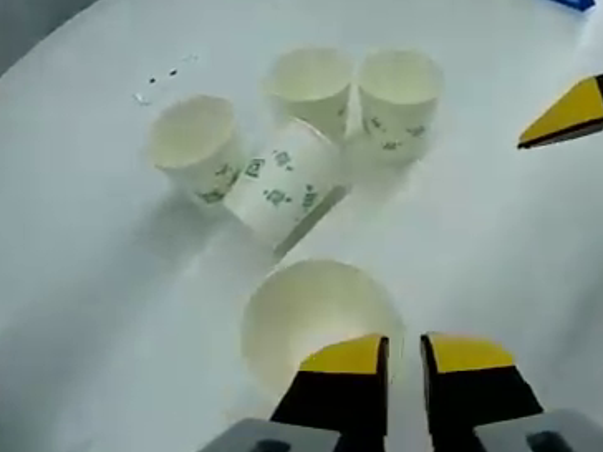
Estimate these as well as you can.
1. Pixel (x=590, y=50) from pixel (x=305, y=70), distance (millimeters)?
About 501 mm
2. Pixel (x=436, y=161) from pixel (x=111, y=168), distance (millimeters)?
About 356 mm
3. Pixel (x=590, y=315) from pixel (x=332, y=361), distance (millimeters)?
About 253 mm
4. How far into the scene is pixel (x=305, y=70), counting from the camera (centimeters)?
About 26.5 cm
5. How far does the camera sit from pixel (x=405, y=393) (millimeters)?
About 219 mm
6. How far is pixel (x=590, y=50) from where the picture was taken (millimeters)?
About 372 mm
